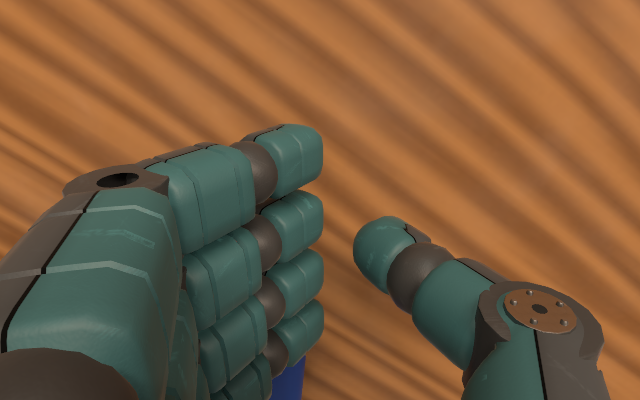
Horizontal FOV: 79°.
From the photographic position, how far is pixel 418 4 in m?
0.178

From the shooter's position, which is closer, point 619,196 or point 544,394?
point 544,394

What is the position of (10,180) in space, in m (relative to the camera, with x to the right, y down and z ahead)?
(-0.183, -0.012, 0.229)

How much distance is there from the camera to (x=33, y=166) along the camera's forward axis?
225 mm

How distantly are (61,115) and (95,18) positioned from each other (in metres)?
0.057

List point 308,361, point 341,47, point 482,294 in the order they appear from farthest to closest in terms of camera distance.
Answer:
point 308,361
point 341,47
point 482,294

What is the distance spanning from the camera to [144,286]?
0.063 m

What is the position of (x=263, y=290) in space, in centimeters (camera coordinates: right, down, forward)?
(-2.2, 3.5, 15.1)

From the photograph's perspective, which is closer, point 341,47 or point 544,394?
point 544,394

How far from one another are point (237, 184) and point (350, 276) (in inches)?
5.81

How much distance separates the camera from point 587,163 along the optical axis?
206mm

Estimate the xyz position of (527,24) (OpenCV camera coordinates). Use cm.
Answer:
(9.6, -8.1, 17.9)

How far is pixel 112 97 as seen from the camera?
20.5cm

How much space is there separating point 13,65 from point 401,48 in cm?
19.8

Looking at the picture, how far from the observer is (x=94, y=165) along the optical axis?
0.222 m

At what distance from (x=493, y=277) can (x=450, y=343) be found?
0.085 ft

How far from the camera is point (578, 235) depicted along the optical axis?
225 millimetres

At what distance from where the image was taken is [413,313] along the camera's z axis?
13.3cm

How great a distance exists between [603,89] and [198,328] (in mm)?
212

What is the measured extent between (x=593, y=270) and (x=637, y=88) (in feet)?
0.354

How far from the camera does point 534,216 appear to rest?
8.71 inches

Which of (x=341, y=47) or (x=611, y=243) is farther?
(x=611, y=243)

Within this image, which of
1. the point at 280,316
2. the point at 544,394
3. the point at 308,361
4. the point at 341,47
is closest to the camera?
the point at 544,394
